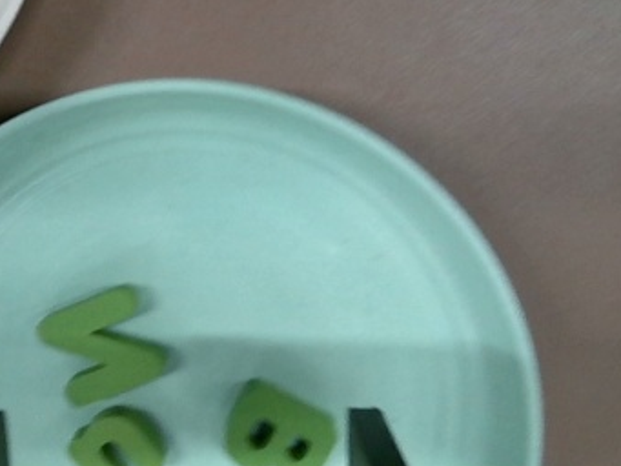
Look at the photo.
Q1. i need the depth for the surface at (501,97)
Reply in plain English.
A1. Around 211 millimetres.

Q2. distance camera the surface at (159,195)
Reply in plain English.
A2. Close to 203 millimetres.

Q3. Where along the depth axis is the surface at (335,454), counting from the camera? Reply in plain English.
A3. I'd estimate 224 millimetres.

Q4. is the camera less than 100 millimetres away from the surface at (101,188)
Return a boolean.
A4. False

Q5. If I drew a straight line from the surface at (101,188) to the surface at (335,454), how long would it be? Reply in plain English.
A5. approx 108 millimetres

Q6. How far is the surface at (536,57) away from the surface at (479,284)? Reply in plain English.
A6. Around 68 millimetres.

Q7. Checking: how far is the surface at (576,315) from my camera right now? Reply in plain English.
A7. Looks like 226 millimetres.

Q8. What depth would a depth sensor at the camera report for the surface at (536,57)? Reply in plain English.
A8. About 209 millimetres.

